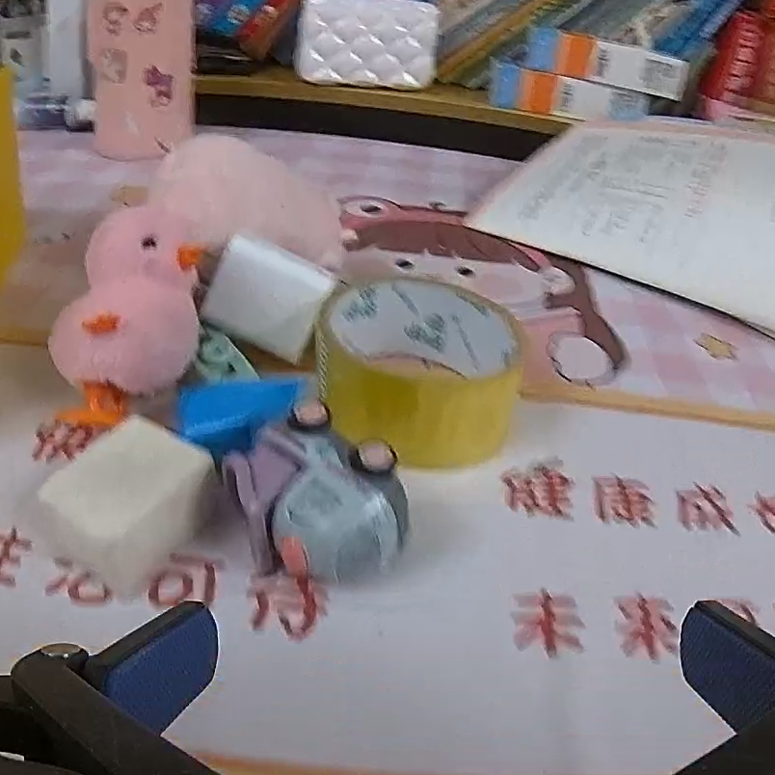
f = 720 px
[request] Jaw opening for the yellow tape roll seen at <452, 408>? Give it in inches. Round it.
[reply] 3 in
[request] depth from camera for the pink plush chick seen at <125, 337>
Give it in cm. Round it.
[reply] 24 cm
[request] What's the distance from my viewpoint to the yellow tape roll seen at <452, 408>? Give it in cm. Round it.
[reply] 27 cm
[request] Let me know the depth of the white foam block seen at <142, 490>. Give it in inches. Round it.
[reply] 9 in
